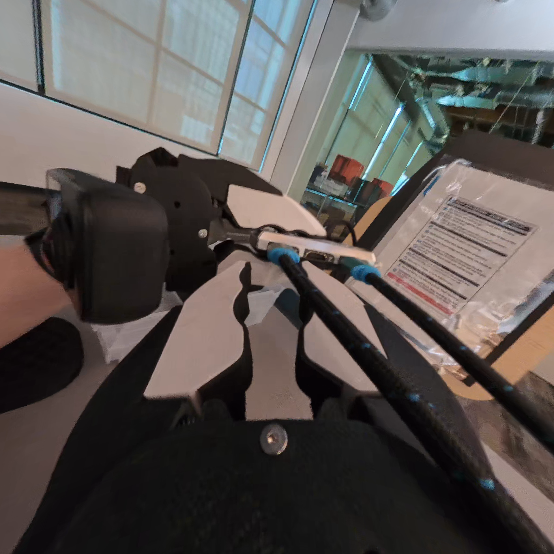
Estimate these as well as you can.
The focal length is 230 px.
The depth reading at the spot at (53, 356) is 28.0 centimetres.
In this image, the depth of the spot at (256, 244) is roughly 16.9 centimetres.
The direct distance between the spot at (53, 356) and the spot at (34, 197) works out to 255.6 centimetres.
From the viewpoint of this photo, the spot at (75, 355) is 29.4 centimetres away.
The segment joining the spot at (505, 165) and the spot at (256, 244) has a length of 50.4 centimetres.
